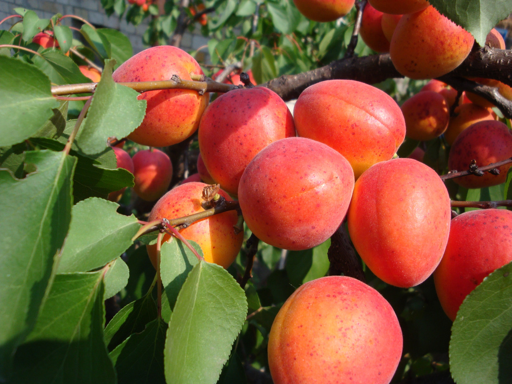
Prompt: So how far away from us is the green leaf at (93, 172) in this picture? Reply in plain English.
Response: I'd estimate 7.8 inches.

Prompt: Estimate how far from the lens the leaf with serrated edge at (111, 113) is. Reply in plain English.
Response: 7.0 inches from the camera.

Prompt: Check whether the distance from the camera to the red blushed apricot at (400, 221) is below 10 inches. Write 1 for yes and 0 for no.
Response: 1

Prompt: The spot at pixel (174, 251) is how far from the camera? Reply in plain English.
Response: Estimated at 7.6 inches.

Prompt: What is the depth value of the spot at pixel (376, 155)? Reply in plain English.
Response: It's about 8.3 inches away.

Prompt: Please tell me the depth of the spot at pixel (309, 312) as seen from the camera. Reply in plain English.
Response: Looks like 7.2 inches.

